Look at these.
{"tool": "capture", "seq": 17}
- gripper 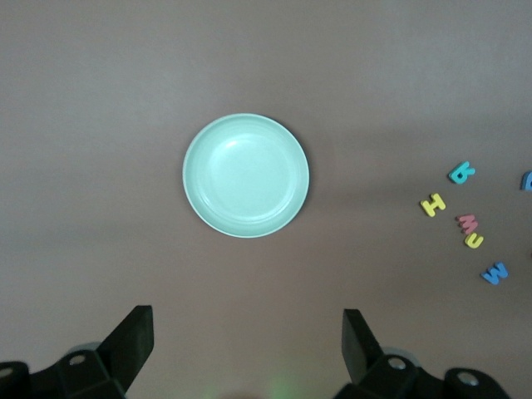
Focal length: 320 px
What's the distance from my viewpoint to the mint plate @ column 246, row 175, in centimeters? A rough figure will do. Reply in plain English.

Relative to the camera, the mint plate @ column 246, row 175 sits at a depth of 53 cm.

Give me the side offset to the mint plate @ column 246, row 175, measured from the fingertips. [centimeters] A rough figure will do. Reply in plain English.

Lining my fingers up with the mint plate @ column 246, row 175 takes a sideways move of 3 cm left.

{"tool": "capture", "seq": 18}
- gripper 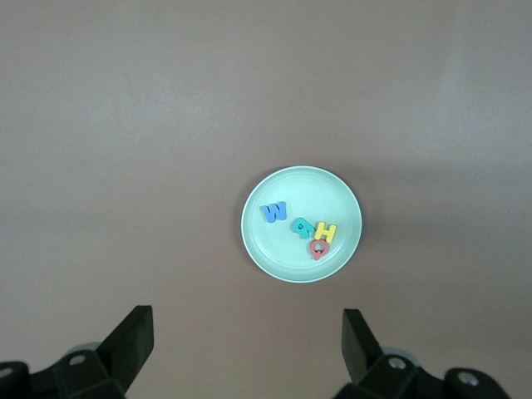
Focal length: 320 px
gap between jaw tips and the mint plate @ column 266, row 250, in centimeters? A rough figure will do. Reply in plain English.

The mint plate @ column 266, row 250 sits 40 cm from the gripper's fingertips.

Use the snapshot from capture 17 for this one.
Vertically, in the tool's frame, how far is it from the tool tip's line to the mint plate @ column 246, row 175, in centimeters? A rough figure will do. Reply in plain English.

In the gripper's frame, the mint plate @ column 246, row 175 sits relative to its pointing line, up or down, at 7 cm up.

